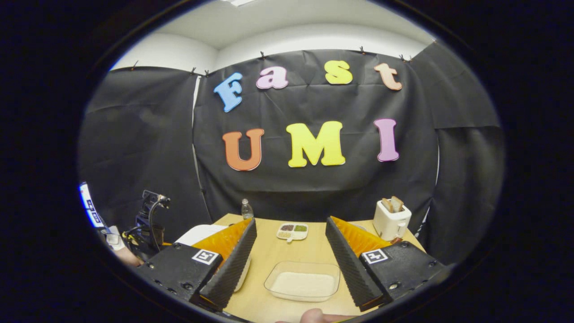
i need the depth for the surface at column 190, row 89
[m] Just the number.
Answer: 0.821
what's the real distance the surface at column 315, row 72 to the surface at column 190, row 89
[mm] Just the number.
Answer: 997
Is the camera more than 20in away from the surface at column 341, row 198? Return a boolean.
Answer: true
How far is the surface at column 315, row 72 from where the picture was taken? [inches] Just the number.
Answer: 32.2
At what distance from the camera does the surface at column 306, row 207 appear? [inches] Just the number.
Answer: 35.5
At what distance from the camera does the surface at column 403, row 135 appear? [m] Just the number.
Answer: 0.728
